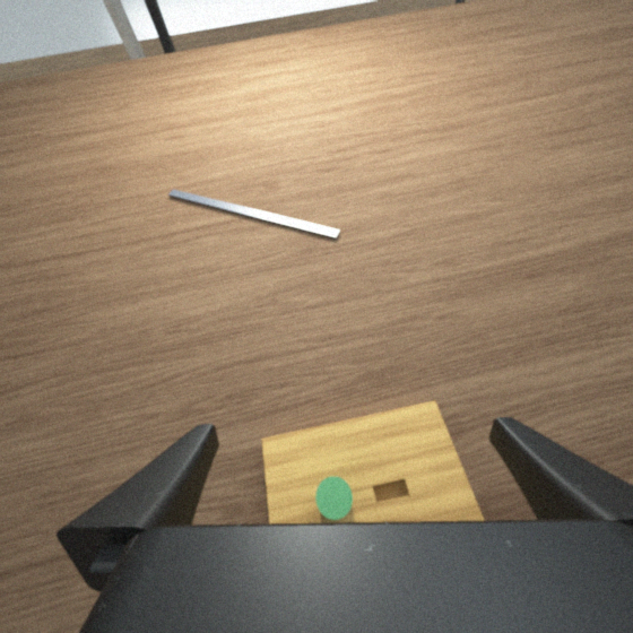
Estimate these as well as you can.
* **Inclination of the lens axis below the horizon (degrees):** 59
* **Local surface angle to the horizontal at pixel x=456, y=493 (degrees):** 0
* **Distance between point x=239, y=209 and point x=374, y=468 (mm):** 277
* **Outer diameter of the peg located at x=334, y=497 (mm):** 18
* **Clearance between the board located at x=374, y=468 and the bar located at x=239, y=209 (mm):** 170
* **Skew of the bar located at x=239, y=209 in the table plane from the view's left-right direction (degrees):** 23
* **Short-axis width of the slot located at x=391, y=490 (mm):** 9
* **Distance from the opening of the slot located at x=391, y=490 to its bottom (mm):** 6
